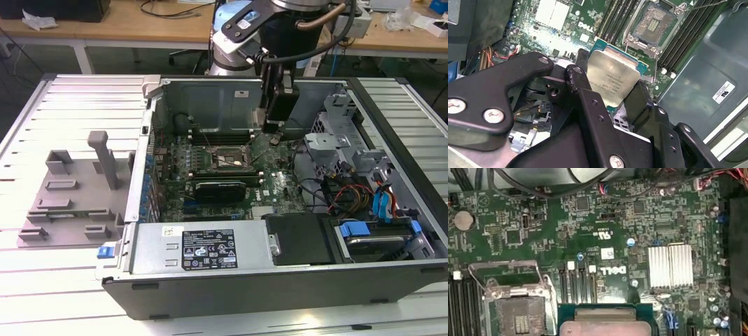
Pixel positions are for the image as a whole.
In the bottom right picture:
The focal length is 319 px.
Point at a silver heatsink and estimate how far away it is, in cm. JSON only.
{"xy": [670, 265], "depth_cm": 32.6}
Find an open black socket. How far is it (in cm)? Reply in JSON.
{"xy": [517, 313], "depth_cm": 33.2}
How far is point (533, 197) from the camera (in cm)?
33.0
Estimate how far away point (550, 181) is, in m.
0.34
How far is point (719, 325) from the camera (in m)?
0.33
